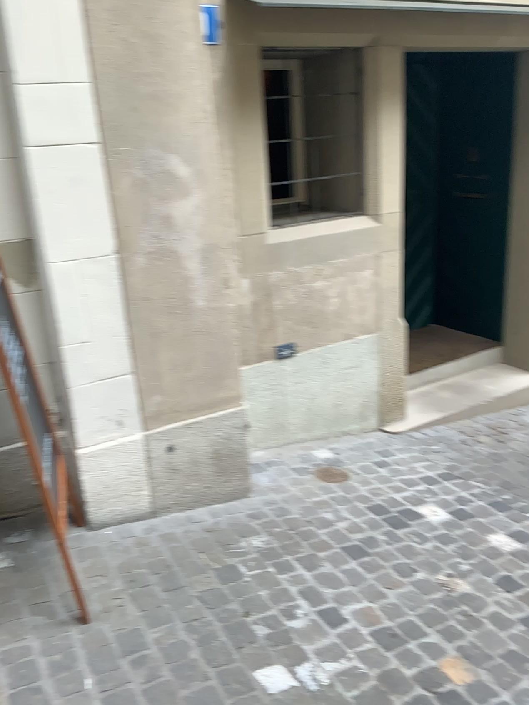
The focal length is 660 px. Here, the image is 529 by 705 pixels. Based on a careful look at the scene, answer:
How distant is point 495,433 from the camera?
4.01m

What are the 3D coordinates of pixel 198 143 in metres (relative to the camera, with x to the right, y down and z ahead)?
(-0.28, -0.90, 2.82)

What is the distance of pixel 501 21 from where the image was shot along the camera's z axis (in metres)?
3.68

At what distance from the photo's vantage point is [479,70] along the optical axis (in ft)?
14.1

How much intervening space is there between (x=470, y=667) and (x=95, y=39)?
96.3 inches

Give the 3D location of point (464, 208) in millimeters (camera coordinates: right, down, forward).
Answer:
(1442, -1041, 4753)

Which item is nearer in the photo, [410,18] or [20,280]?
[20,280]

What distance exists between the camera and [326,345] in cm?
372

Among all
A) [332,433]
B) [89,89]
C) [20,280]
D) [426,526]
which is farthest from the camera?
[332,433]

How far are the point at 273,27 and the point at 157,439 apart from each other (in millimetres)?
1983

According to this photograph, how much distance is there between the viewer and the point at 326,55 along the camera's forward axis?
3493 millimetres

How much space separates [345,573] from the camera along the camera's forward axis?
2549 mm

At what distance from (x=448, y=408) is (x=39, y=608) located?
2.85 meters

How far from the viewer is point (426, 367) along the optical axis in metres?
4.59

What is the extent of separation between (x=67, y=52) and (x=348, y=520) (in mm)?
2167

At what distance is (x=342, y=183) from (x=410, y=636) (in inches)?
91.9

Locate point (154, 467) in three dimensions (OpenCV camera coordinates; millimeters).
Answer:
(-462, 485, 2824)

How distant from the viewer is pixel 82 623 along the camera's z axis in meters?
2.18

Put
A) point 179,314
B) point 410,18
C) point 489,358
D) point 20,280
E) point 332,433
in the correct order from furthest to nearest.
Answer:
1. point 489,358
2. point 332,433
3. point 410,18
4. point 179,314
5. point 20,280

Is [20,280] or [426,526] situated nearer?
[20,280]

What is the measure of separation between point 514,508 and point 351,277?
4.77 feet

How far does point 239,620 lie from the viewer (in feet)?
7.40

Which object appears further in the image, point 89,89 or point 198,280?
point 198,280
